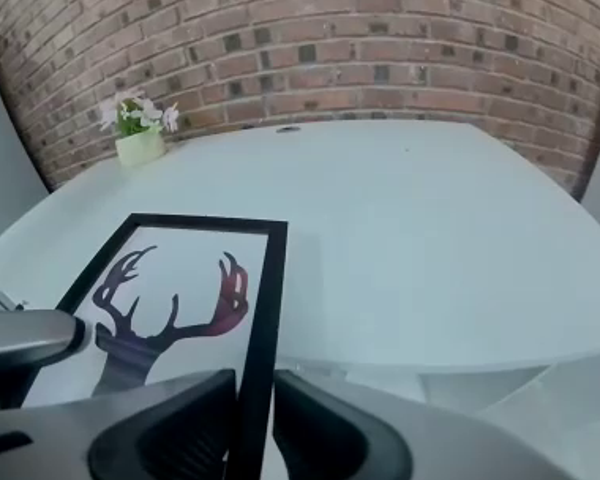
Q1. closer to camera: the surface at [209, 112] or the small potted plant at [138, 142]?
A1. The small potted plant at [138, 142].

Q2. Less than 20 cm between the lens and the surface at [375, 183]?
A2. No.

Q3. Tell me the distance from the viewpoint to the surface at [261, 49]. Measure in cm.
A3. ~50.6 cm.

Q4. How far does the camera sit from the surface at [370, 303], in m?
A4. ~0.160 m.

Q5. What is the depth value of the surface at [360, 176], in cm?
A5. ~31.9 cm.

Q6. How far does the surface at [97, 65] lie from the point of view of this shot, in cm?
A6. ~48.6 cm.

